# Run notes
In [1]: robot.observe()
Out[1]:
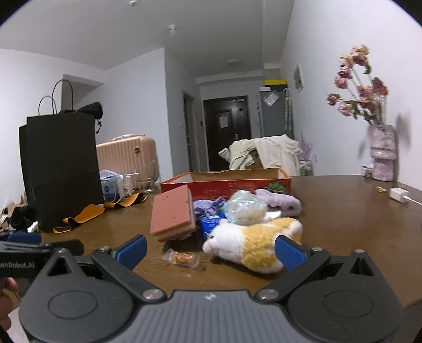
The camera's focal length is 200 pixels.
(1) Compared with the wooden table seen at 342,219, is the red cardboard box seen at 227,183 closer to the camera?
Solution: No.
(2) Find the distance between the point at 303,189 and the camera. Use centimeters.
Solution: Around 60.3 centimeters.
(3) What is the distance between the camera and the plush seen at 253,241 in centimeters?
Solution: Around 22.1 centimeters.
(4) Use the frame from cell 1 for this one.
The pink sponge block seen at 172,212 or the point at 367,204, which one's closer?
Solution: The pink sponge block seen at 172,212.
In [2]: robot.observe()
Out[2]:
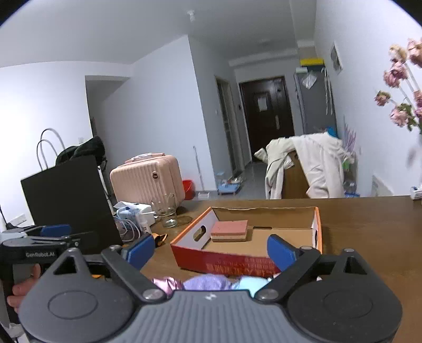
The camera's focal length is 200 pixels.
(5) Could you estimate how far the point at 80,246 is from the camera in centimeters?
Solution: Around 18.5 centimeters.
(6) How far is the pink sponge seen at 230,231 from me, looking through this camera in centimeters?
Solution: Around 53.9 centimeters.
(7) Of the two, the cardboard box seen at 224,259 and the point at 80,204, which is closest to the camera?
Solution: The cardboard box seen at 224,259.
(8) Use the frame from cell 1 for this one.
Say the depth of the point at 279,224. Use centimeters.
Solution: Around 24.6 centimeters.
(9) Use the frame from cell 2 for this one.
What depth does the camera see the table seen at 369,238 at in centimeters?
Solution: Around 38.7 centimeters.
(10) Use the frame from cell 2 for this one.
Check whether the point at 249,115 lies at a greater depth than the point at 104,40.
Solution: Yes.
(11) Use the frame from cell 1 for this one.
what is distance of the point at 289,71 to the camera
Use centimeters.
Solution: Around 246.7 centimeters.
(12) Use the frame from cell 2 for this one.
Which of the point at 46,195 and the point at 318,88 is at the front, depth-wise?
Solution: The point at 46,195.
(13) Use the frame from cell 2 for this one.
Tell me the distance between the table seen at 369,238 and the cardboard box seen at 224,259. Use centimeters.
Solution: Around 39.5 centimeters.
